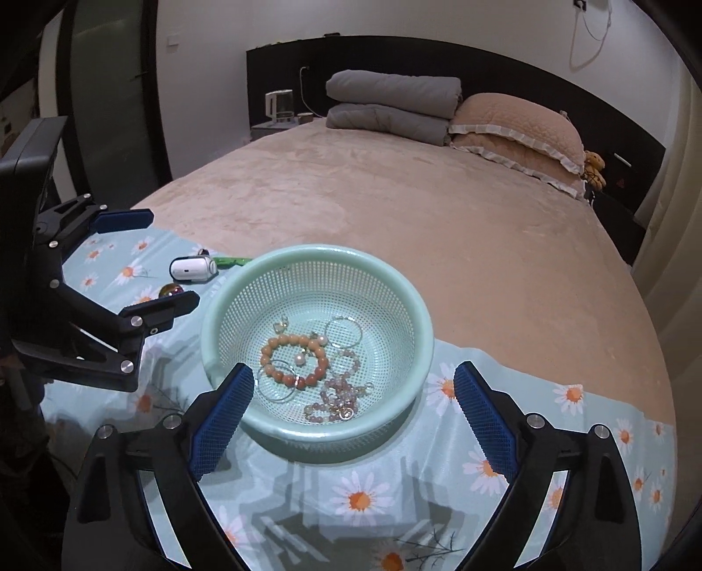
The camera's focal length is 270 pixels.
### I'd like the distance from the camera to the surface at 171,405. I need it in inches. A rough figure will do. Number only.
9

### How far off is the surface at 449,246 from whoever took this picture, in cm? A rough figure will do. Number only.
46

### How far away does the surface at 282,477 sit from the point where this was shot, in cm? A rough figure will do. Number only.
20

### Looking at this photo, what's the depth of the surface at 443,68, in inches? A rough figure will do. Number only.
42

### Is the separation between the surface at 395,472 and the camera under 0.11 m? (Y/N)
N

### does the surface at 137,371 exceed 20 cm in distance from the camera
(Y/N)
N

